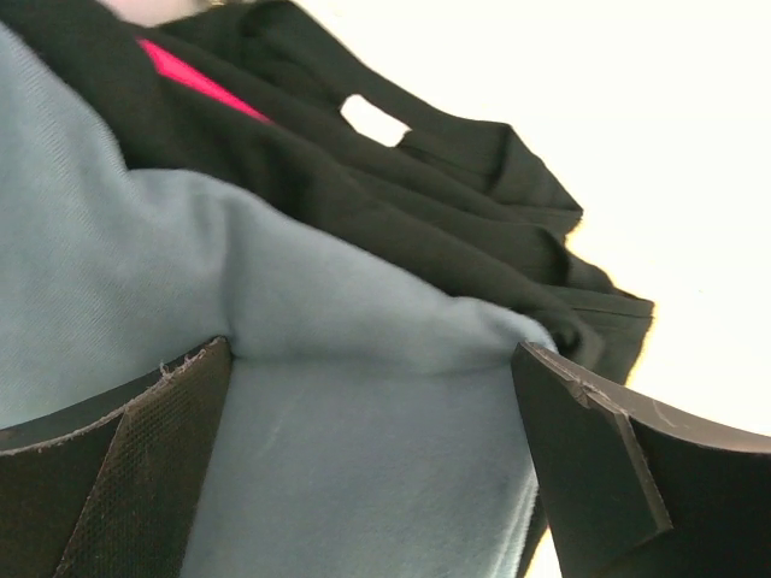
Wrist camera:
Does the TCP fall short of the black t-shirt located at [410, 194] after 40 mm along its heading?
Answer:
yes
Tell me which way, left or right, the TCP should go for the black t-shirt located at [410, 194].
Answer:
right
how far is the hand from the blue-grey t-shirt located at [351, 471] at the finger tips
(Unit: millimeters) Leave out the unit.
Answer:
37
